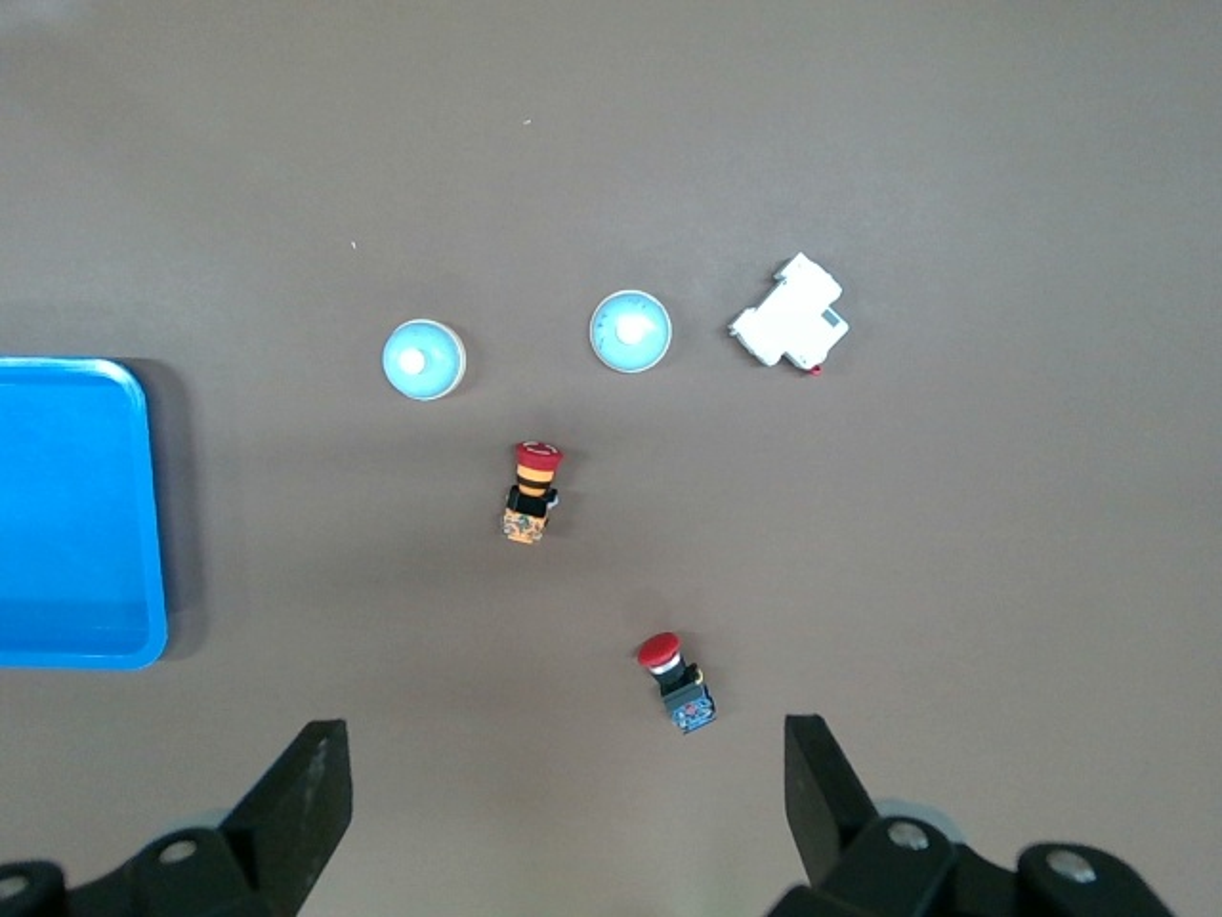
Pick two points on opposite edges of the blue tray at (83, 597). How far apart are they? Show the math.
True size ≈ 26.2 cm
Edge pixels: (83, 358), (83, 667)
Size in pixels = 667 - 358 = 309 px
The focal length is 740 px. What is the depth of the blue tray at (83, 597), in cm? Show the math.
Depth = focal length * true size / size in pixels = 740 * 26.2 / 309 = 62.7 cm
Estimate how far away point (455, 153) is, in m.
0.569
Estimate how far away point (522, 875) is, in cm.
67.3
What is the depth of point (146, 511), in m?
0.593
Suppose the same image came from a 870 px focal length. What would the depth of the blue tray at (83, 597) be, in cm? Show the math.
Depth = focal length * true size / size in pixels = 870 * 26.2 / 309 = 73.8 cm
